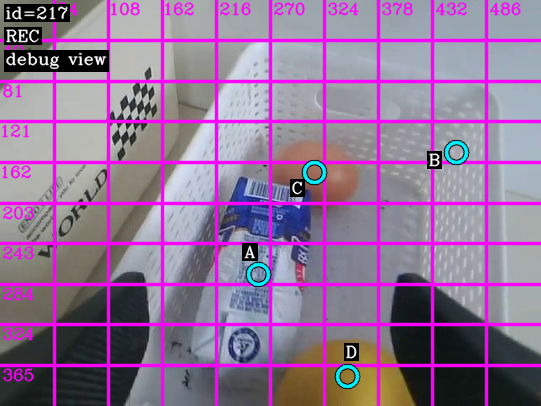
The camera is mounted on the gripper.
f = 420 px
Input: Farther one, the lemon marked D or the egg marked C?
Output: egg
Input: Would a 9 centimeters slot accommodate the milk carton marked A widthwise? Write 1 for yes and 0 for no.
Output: 1
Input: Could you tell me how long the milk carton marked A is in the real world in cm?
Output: 10.1
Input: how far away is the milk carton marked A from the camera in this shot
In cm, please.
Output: 20.2
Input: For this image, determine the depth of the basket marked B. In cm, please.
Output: 25.5
